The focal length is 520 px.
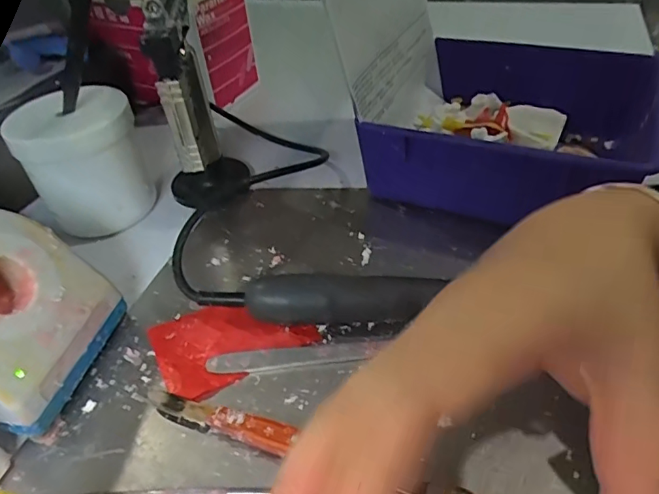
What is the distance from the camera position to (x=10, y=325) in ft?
0.781

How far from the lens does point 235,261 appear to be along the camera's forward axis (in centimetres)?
33.5

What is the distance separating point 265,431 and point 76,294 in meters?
0.124

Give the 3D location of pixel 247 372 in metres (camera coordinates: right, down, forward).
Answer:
(-0.042, 0.065, 0.267)

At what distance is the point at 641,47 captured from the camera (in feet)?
2.300

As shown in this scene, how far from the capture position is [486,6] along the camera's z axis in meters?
0.691

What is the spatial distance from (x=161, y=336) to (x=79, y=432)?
0.201 feet

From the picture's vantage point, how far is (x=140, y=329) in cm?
29.8

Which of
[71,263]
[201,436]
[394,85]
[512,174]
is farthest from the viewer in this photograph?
[394,85]

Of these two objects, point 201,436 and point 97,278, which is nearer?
point 201,436

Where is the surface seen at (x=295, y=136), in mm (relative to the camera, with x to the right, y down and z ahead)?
(-30, -98, 452)

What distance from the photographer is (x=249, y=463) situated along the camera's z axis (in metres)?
0.232

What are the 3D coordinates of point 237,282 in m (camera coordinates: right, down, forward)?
(-0.057, 0.022, 0.319)

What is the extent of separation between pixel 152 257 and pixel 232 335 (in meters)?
0.096

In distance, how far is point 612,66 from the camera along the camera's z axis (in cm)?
37.3

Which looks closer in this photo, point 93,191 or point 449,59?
point 93,191

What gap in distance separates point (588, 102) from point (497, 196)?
0.157 m

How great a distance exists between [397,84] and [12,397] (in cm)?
30.9

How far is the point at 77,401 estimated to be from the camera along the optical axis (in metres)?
0.265

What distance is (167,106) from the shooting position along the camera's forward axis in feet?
1.065

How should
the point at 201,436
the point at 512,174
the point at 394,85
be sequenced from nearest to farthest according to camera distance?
the point at 201,436
the point at 512,174
the point at 394,85

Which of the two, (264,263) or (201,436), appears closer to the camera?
(201,436)

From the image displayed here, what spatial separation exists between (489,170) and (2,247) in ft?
0.856
